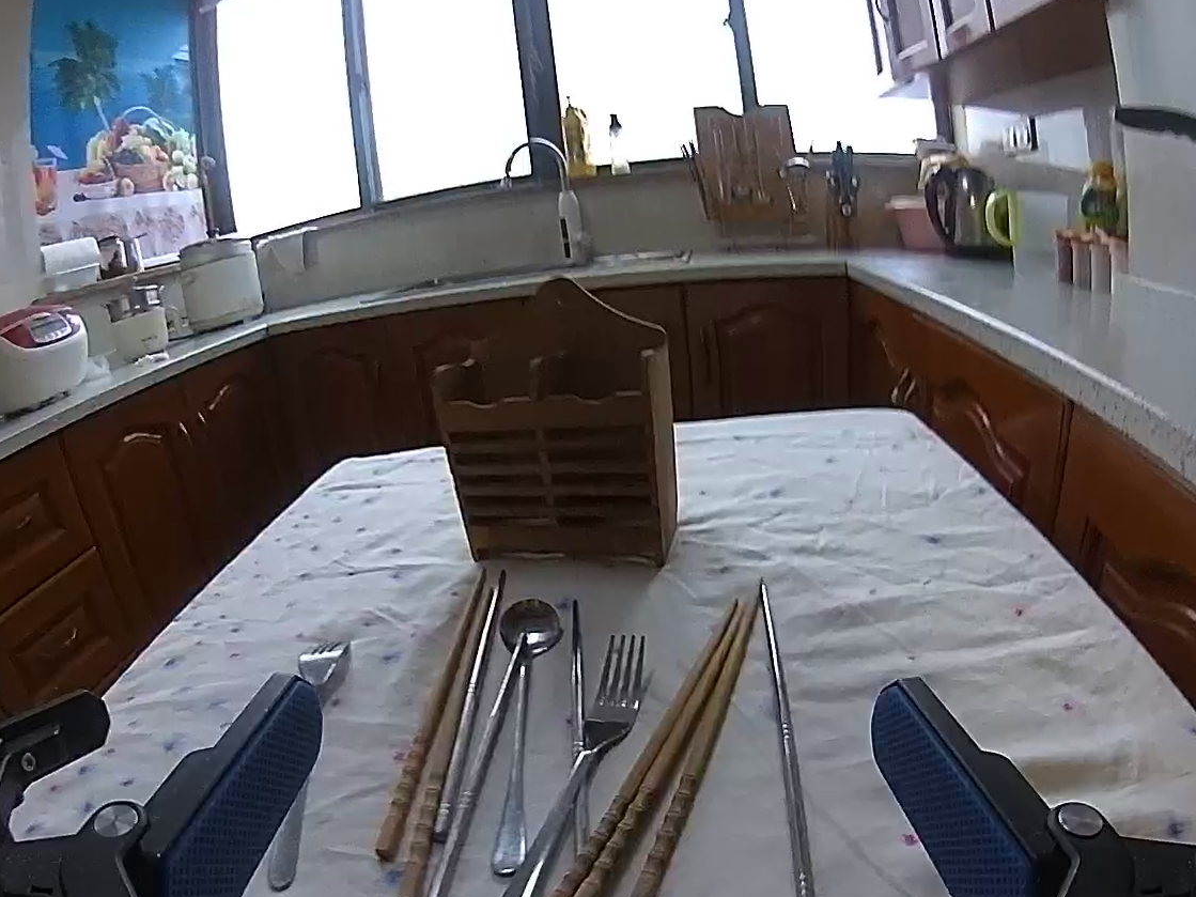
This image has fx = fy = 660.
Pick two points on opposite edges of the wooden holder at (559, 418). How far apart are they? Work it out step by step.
Actual size ≈ 19.0 cm
Edge pixels: (547, 282), (560, 554)
Size in pixels = √((560 − 547)² + (554 − 282)²) = 272 px
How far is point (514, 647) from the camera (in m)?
0.363
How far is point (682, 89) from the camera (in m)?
1.799
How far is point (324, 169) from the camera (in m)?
2.045
